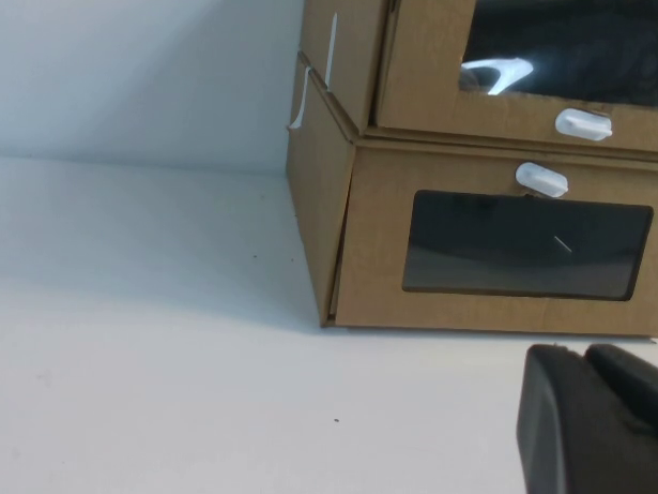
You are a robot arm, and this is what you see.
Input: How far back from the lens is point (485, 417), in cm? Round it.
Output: 42cm.
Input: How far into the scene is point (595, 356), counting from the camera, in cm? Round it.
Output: 10cm from the camera.
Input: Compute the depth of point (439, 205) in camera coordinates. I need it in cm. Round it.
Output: Somewhere near 45cm.
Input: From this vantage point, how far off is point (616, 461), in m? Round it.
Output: 0.07m, roughly.
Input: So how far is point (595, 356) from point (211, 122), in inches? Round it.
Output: My estimate is 27in.
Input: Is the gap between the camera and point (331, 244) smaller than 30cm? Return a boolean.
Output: false
